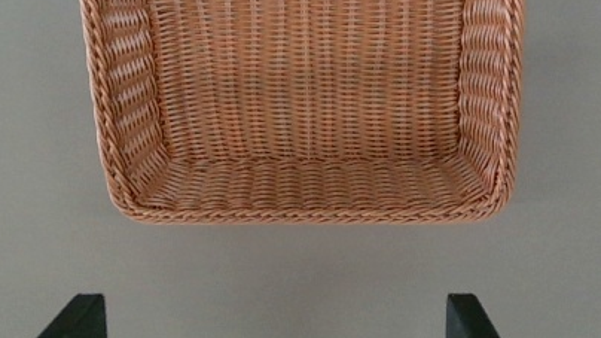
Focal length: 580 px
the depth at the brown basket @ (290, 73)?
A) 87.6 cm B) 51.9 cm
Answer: B
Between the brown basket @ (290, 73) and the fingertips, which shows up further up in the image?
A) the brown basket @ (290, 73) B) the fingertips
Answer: A
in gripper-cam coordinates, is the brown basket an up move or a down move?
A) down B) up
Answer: B
